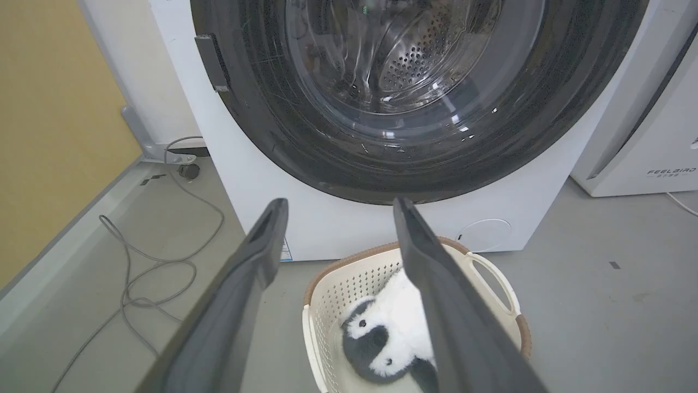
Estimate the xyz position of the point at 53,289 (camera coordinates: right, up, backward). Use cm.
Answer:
(-75.3, -25.5, -64.1)

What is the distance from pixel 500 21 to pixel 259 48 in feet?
1.012

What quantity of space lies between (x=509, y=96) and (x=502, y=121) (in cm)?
3.5

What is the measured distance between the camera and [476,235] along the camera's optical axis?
557mm

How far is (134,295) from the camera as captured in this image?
2.015ft

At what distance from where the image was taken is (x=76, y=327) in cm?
55.8

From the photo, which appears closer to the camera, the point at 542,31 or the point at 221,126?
the point at 542,31

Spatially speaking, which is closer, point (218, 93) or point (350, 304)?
point (218, 93)

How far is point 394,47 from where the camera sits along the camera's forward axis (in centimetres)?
37.0

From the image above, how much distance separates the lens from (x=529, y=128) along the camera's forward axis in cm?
35.4

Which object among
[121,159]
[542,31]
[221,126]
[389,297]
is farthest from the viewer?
[121,159]

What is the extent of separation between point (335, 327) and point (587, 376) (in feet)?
1.466

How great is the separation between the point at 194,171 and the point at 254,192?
619 millimetres

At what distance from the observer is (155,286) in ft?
2.059

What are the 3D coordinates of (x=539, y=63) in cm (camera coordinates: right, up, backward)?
(24.1, 15.8, -31.9)

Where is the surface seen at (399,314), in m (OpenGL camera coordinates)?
(0.086, -0.200, -0.423)

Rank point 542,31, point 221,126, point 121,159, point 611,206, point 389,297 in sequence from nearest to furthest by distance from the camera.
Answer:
1. point 542,31
2. point 221,126
3. point 389,297
4. point 611,206
5. point 121,159

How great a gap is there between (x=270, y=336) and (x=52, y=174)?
71.7cm

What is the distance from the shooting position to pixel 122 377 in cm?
47.8

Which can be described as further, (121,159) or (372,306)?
(121,159)

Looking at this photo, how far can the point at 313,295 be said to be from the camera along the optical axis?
0.425 metres

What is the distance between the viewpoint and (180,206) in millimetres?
850

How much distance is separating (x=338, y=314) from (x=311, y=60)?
17.39 inches
